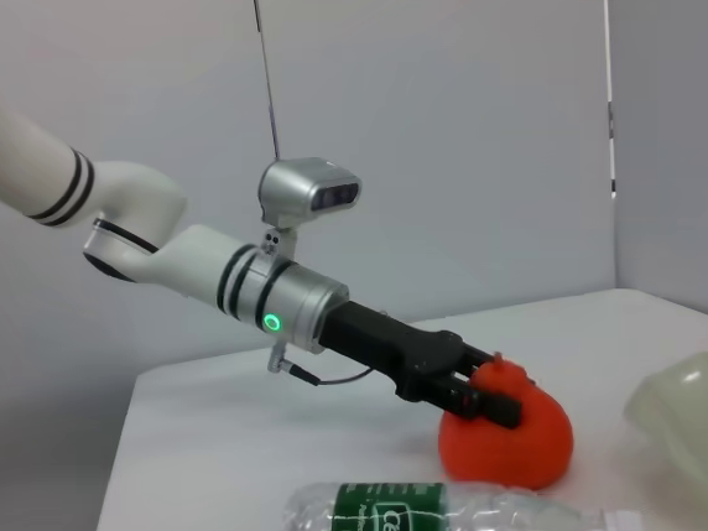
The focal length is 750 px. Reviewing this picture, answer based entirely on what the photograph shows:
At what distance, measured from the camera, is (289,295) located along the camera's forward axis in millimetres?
539

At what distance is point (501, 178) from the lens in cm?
88.6

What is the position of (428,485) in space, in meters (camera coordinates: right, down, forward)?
(0.037, 0.110, 0.373)

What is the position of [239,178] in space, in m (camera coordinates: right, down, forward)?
(-0.123, -0.093, 0.808)

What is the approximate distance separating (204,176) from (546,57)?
412 millimetres

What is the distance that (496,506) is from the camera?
14.32 inches

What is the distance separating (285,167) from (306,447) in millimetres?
218

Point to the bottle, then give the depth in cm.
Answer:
(446,530), 35.0 cm

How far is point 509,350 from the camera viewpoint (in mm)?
756

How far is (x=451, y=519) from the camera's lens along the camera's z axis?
35.3cm

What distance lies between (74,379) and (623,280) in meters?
0.658

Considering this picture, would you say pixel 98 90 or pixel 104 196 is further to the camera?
pixel 98 90

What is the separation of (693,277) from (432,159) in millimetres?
310

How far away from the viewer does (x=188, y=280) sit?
0.557 meters

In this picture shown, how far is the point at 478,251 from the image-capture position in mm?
898

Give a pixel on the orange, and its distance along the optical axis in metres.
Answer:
(508, 443), 0.470 metres

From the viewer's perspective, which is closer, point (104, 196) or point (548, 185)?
point (104, 196)

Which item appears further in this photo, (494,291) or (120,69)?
(494,291)

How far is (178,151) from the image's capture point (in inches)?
30.93
